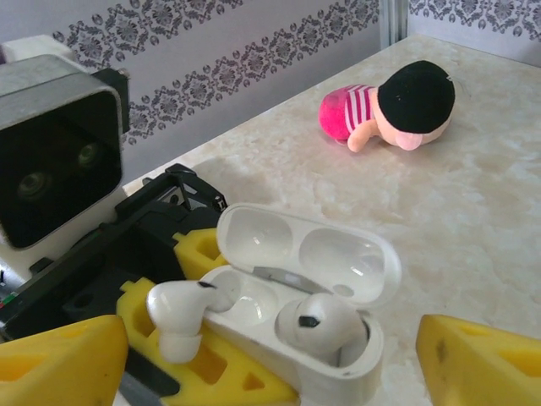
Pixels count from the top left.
lateral correction for the charging case located at (339, 381):
right
camera depth of the charging case located at (339, 381) (centimeters):
7.7
